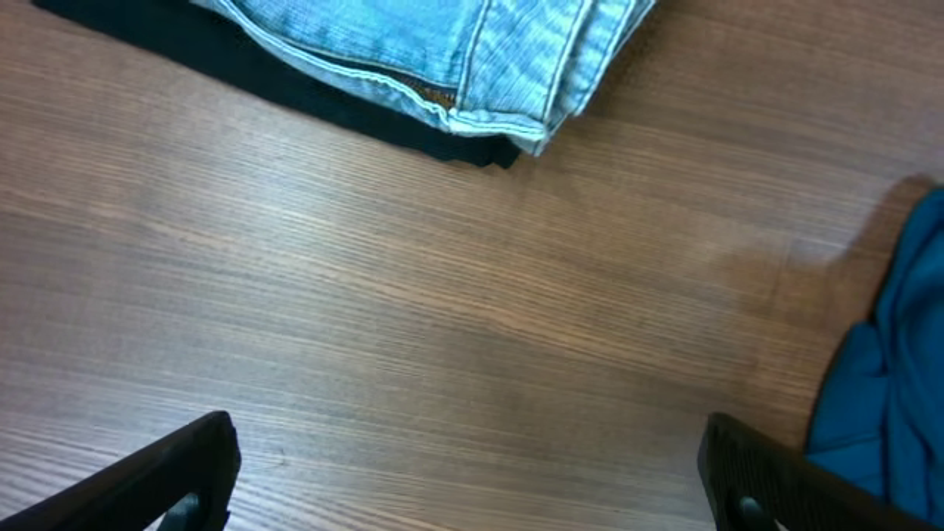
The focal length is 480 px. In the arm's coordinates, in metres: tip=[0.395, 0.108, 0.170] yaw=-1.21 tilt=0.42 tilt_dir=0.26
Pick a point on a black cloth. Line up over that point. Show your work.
Black cloth: pixel (168, 27)
Where the gripper would land: (457, 314)
Offset right in the picture ~ -0.150 m
Offset up in the picture ~ 0.151 m
Picture right, in the arm's axes = (cos(yaw), sin(yaw)) = (cos(-1.21), sin(-1.21)) = (0.353, -0.936)
Picture up, in the arm's axes = (-sin(yaw), cos(yaw)) = (0.936, 0.353)
Move = offset right * picture right + offset up * picture up = -0.150 * (0.353, -0.936) + 0.151 * (0.936, 0.353) = (0.088, 0.194) m
Target = tip + move = (0.395, 0.108) + (0.088, 0.194) = (0.483, 0.302) m
Length of the move = sqrt(0.088**2 + 0.194**2) = 0.213 m
Lined up before moving (within 0.02 m)? 0.213 >= 0.02, so no
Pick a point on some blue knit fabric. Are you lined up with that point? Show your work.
Blue knit fabric: pixel (876, 429)
Where the gripper would land: (457, 314)
Offset right in the picture ~ 0.252 m
Offset up in the picture ~ -0.068 m
Picture right, in the arm's axes = (cos(yaw), sin(yaw)) = (cos(-1.21), sin(-1.21)) = (0.353, -0.936)
Picture up, in the arm's axes = (-sin(yaw), cos(yaw)) = (0.936, 0.353)
Move = offset right * picture right + offset up * picture up = 0.252 * (0.353, -0.936) + (-0.068) * (0.936, 0.353) = (0.025, -0.260) m
Target = tip + move = (0.395, 0.108) + (0.025, -0.260) = (0.420, -0.152) m
Length of the move = sqrt(0.025**2 + (-0.260)**2) = 0.261 m
Lined up (within 0.02 m)? 0.261 >= 0.02, so no
